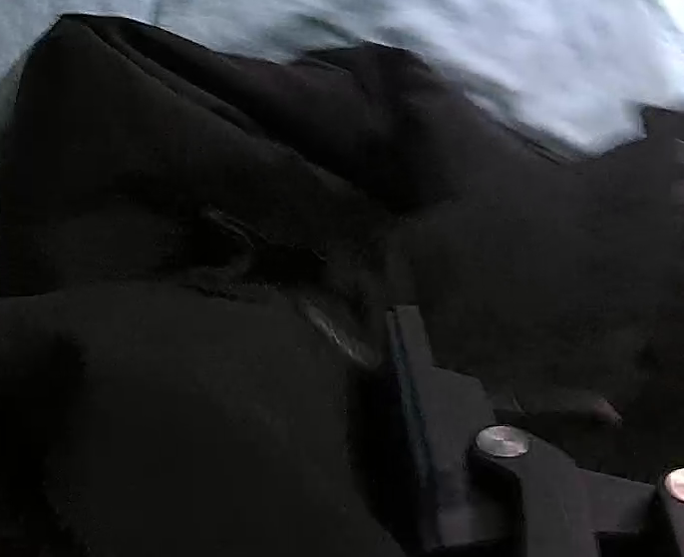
Query: Give me the range from the camera to point 655,9.
Result: about 54.5 cm
Query: Can you tell how much farther the camera is from point 273,47 than from point 51,257?
Result: about 6.6 cm
Query: How far off is point 345,115 from whoever took this picture?
Result: about 18.9 cm
Query: Please identify which of point 180,164 and point 442,471 is nearest the camera.
Result: point 442,471
Query: Between point 180,164 and point 655,9, how far is it?
Result: about 59.4 cm
